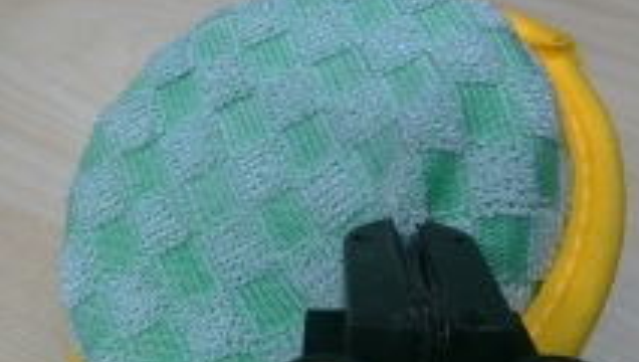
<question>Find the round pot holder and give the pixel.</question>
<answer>column 311, row 191</answer>
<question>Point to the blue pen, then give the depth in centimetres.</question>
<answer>blue pen not visible</answer>
